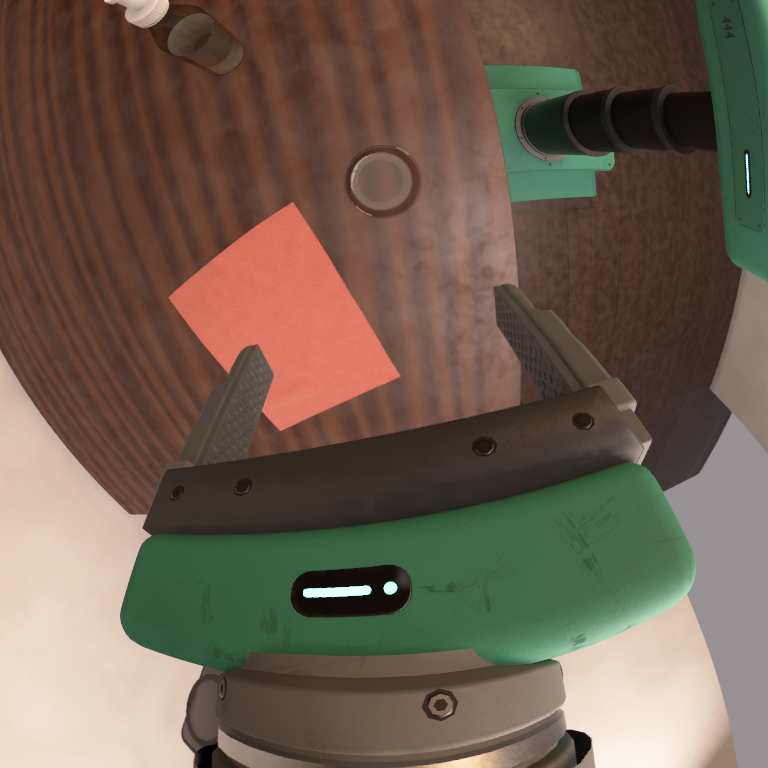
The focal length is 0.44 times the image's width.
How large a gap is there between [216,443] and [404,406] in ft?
1.514

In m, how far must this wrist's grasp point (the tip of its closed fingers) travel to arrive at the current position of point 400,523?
0.109

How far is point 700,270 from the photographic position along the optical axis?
1.109 metres

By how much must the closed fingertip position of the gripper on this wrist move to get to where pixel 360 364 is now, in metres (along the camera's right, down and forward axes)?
(-0.032, -0.006, 0.353)

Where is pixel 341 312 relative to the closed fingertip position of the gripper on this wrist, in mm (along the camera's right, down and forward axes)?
(-55, -75, 302)

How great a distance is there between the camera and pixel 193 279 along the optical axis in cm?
40.6

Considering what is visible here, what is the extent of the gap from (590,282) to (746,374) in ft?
4.741

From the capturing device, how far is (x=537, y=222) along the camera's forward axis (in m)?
1.045

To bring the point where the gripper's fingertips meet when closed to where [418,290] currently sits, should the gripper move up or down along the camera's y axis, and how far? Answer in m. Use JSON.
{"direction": "up", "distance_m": 0.103}

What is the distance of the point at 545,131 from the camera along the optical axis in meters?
0.573

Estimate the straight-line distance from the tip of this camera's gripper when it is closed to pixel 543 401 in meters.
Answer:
0.098

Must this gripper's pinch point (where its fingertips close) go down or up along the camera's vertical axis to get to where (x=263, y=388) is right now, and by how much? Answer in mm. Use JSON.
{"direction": "down", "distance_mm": 26}

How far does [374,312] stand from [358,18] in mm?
404

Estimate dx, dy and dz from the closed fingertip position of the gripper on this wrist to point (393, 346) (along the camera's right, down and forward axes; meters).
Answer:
(0.018, -0.031, 0.338)

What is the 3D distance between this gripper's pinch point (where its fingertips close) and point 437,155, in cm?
31.9

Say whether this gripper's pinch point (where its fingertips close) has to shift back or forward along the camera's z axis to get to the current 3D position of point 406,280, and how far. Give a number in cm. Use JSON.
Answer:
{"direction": "forward", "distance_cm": 28.0}

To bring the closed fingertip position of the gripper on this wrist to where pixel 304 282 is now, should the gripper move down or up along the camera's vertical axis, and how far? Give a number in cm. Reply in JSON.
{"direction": "up", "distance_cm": 11.1}

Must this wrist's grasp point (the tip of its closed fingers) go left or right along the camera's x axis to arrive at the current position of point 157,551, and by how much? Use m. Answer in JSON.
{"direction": "left", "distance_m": 0.045}

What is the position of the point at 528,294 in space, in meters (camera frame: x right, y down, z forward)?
(0.574, -0.355, 1.215)

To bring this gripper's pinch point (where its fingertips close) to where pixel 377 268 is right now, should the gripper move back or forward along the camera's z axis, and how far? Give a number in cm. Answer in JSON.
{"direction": "forward", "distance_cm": 26.9}
